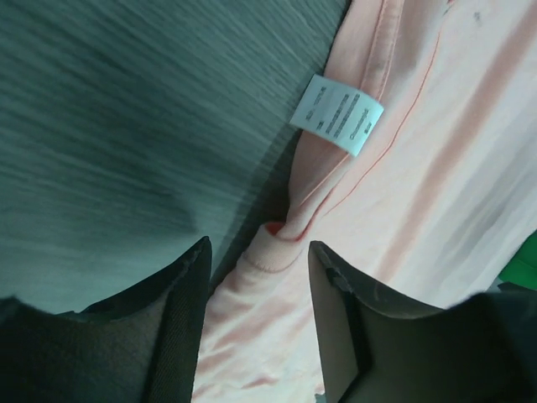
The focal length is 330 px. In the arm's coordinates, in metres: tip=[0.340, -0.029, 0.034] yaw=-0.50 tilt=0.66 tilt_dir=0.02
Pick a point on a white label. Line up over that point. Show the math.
White label: at (334, 111)
Spot straight below the gripper: (236, 219)
Gap right in the picture ≈ 0.041 m
Gap up in the picture ≈ 0.052 m
Picture right, in the arm's axes = (cos(yaw), sin(yaw)) = (cos(-0.50), sin(-0.50)) = (0.878, -0.479)
Picture up, in the arm's axes = (-sin(yaw), cos(yaw)) = (0.479, 0.878)
Move = gap right × picture right + gap up × picture up = 0.041 × (0.878, -0.479) + 0.052 × (0.479, 0.878) = (0.061, 0.026) m
Goal = tip + move = (0.340, -0.029) + (0.061, 0.026) = (0.401, -0.003) m
Length of the move = √(0.061² + 0.026²) = 0.066 m
Lined up before moving (within 0.02 m)? 0.066 ≥ 0.02, so no
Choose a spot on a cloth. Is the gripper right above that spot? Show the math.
Cloth: at (430, 211)
Spot straight below the gripper: (236, 219)
Gap right in the picture ≈ 0.191 m
Gap up in the picture ≈ -0.066 m (measured in the arm's xy plane; from this camera angle, the point appears above the landing spot)
Picture right, in the arm's axes = (cos(yaw), sin(yaw)) = (cos(-0.50), sin(-0.50)) = (0.878, -0.479)
Picture up, in the arm's axes = (-sin(yaw), cos(yaw)) = (0.479, 0.878)
Move = gap right × picture right + gap up × picture up = 0.191 × (0.878, -0.479) + (-0.066) × (0.479, 0.878) = (0.136, -0.149) m
Goal = tip + move = (0.340, -0.029) + (0.136, -0.149) = (0.476, -0.178) m
Length of the move = √(0.136² + (-0.149)²) = 0.202 m
Lined up (within 0.02 m)? 0.202 ≥ 0.02, so no
